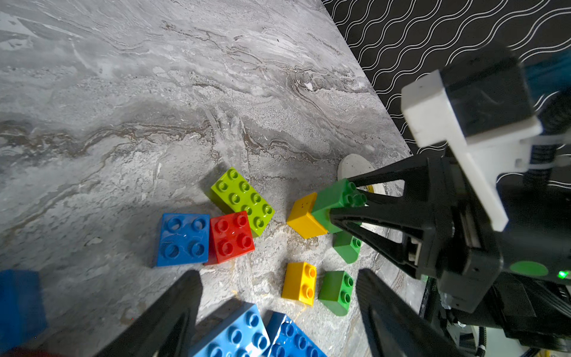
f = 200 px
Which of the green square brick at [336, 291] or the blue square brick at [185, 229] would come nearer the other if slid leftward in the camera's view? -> the green square brick
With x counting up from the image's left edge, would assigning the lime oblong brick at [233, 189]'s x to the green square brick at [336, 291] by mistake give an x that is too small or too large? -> too small
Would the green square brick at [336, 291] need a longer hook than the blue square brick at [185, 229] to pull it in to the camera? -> yes
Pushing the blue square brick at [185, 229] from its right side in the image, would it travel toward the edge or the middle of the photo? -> the edge
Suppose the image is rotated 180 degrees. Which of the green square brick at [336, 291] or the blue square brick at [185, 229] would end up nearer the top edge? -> the green square brick
